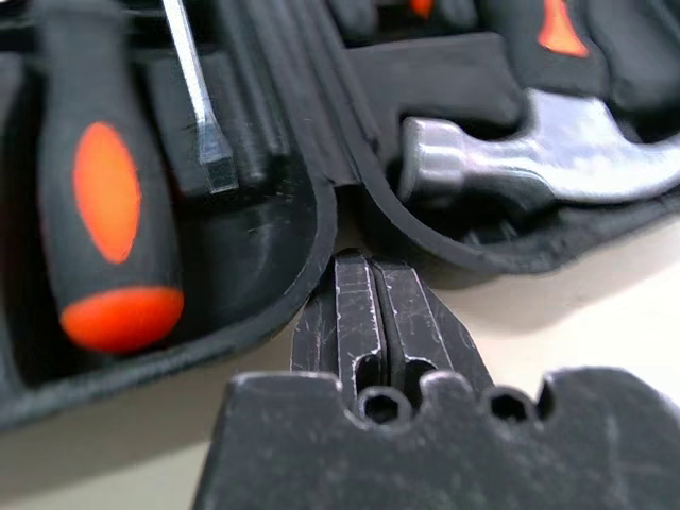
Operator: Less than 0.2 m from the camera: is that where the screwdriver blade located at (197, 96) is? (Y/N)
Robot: Y
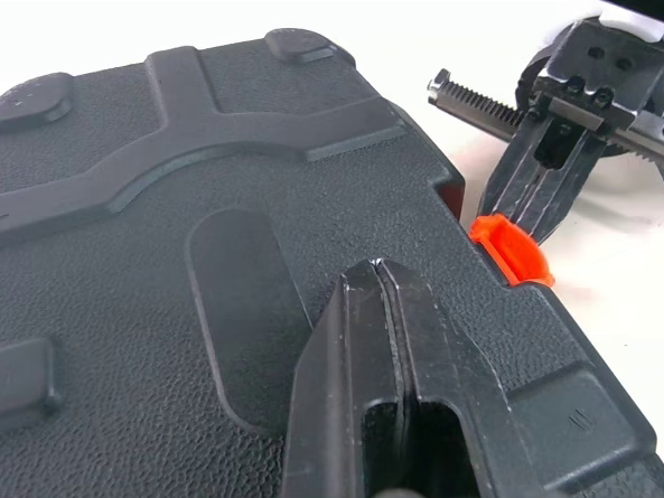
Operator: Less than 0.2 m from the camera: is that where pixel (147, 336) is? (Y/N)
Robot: Y
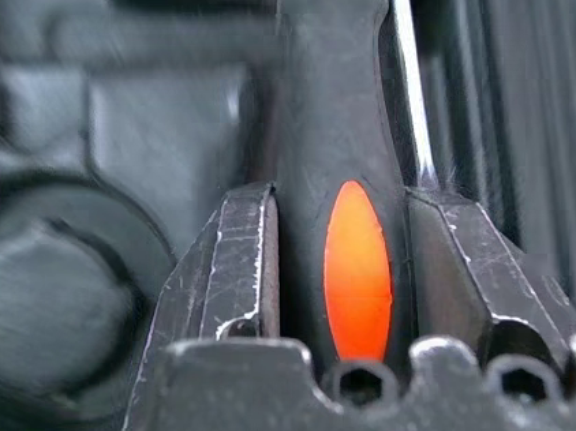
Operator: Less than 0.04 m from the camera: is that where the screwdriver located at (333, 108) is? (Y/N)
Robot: N
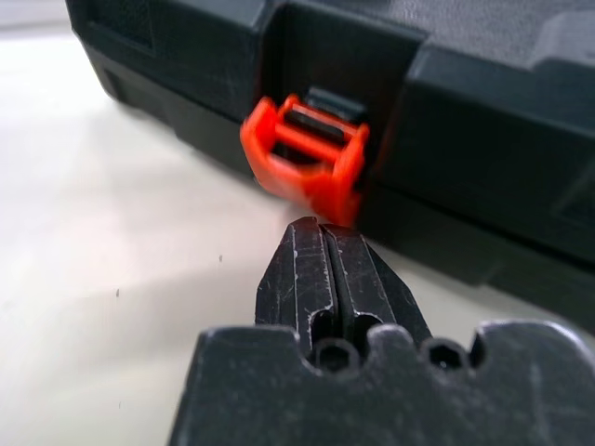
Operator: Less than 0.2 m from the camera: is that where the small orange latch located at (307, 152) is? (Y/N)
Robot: Y
